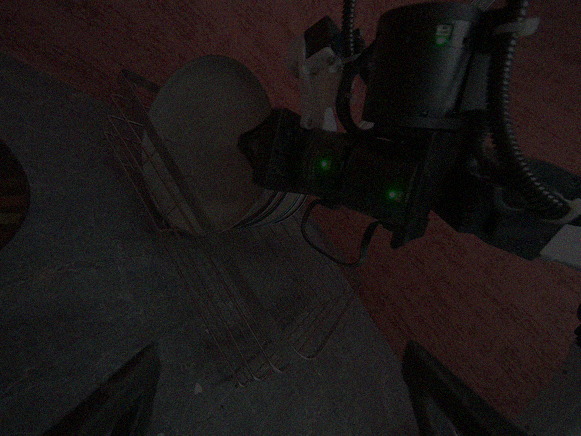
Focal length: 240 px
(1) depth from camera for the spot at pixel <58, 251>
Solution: About 22.4 cm.
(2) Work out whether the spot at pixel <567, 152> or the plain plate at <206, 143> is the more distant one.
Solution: The spot at pixel <567, 152>.
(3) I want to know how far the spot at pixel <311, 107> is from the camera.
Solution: About 22.9 cm.
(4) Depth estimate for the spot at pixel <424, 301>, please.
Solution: About 73.1 cm.
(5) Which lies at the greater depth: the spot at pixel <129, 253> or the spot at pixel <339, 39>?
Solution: The spot at pixel <129, 253>.
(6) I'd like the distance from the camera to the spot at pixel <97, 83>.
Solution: About 43.3 cm.
